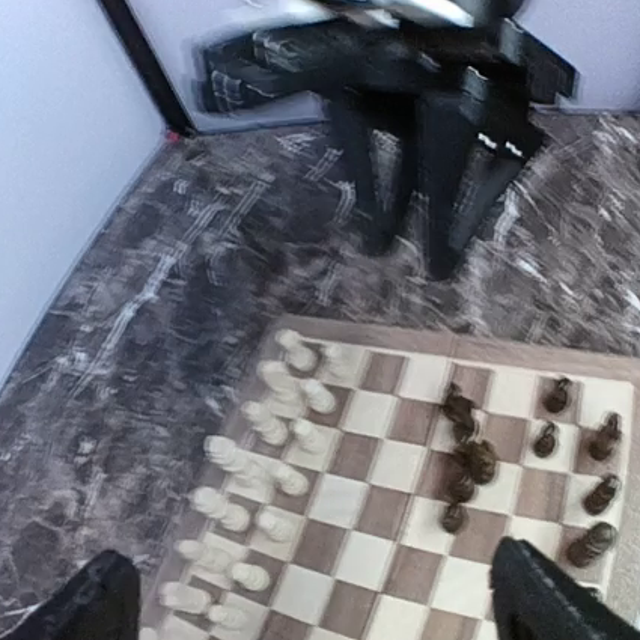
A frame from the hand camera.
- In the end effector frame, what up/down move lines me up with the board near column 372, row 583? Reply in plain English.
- 16.1 cm down in the tool frame.
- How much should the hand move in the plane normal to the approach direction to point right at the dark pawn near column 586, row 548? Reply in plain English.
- It's 13.2 cm right and 10.4 cm down in the gripper's frame.
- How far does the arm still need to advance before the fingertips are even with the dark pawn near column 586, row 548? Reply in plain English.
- Estimated 7.7 cm.
